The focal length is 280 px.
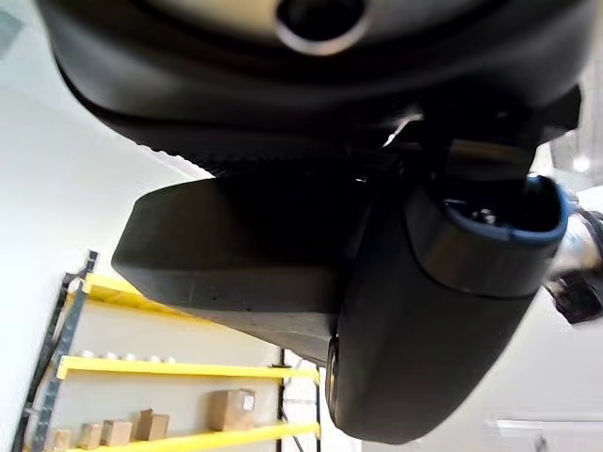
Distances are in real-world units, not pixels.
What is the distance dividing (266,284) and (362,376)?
0.132ft

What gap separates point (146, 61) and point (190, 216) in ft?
0.195

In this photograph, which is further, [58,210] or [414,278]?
[58,210]

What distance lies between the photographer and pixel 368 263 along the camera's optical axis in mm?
73

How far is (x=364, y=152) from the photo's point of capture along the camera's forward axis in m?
0.061

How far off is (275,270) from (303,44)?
0.060 metres

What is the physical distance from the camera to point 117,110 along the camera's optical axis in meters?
0.060

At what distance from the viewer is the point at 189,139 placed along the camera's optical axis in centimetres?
6.3

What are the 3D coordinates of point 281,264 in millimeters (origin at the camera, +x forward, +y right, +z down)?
(87, -11, 8)

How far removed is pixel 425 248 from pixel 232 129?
0.154 ft

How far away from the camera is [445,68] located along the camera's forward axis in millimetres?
44

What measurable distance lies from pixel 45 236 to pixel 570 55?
1.663 metres

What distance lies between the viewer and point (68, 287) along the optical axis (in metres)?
1.186

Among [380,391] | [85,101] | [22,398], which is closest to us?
[85,101]

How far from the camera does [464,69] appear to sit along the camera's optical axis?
0.143 ft

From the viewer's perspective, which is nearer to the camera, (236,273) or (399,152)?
(399,152)

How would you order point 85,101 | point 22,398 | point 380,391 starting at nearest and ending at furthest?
point 85,101, point 380,391, point 22,398

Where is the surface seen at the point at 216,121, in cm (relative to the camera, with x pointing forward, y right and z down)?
(6.0, -2.1, -2.4)

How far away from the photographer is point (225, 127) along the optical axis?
0.061m

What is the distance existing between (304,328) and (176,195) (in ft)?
0.229

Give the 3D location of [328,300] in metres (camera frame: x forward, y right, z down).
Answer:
(0.090, 0.004, 0.020)

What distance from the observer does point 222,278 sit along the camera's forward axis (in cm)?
9.5

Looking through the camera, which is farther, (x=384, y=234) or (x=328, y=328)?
(x=328, y=328)
